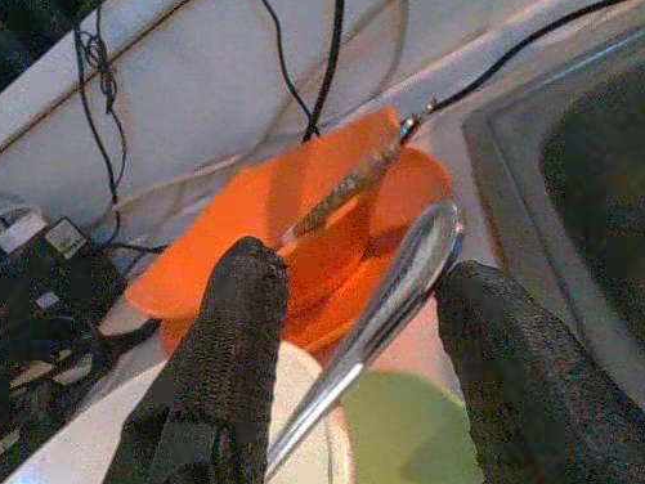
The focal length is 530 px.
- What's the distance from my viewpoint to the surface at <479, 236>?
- Somewhere near 28 cm.
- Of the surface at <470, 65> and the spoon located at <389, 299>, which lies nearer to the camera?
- The closer one is the spoon located at <389, 299>.
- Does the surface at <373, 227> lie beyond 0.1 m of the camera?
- yep
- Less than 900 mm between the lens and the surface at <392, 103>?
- yep
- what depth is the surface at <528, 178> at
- It's roughly 30 cm from the lens.
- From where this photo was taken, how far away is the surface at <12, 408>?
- I'd say 38 cm.
